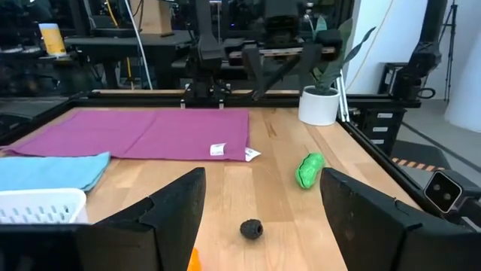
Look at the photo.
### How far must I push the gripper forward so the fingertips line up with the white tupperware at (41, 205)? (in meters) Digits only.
0.098

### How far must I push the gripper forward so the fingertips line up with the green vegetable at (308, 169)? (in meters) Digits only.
0.244

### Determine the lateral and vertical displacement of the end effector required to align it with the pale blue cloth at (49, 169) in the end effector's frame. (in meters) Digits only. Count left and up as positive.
+0.336, -0.132

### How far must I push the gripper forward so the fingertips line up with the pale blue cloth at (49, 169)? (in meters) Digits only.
0.263

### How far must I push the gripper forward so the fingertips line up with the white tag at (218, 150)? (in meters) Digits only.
0.321

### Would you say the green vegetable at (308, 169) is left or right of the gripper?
right

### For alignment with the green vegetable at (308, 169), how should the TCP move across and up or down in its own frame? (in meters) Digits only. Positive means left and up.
-0.092, -0.121

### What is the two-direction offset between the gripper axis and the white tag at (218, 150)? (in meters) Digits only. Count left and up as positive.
+0.057, -0.122

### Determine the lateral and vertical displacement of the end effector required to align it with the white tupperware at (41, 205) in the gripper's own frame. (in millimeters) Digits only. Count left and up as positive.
+204, -84

